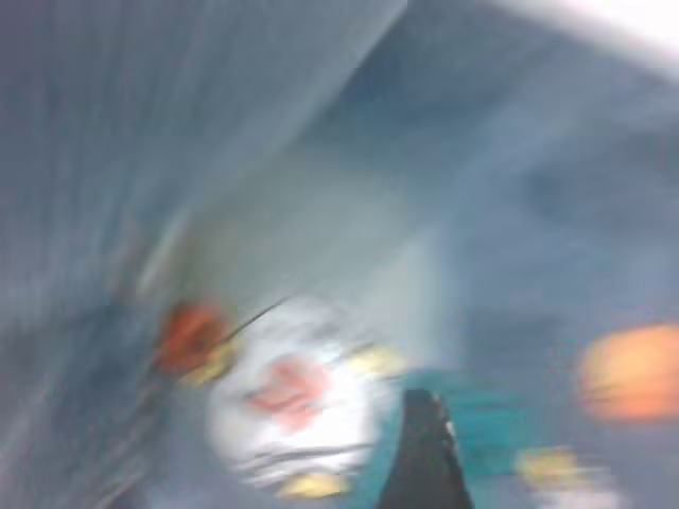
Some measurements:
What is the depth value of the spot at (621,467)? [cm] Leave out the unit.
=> 22.4
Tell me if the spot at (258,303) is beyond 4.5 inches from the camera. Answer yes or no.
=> yes
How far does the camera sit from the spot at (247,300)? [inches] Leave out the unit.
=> 10.2
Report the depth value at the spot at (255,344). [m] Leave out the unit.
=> 0.260
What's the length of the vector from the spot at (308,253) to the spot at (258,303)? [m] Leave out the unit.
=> 0.029
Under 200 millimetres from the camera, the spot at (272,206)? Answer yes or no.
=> no
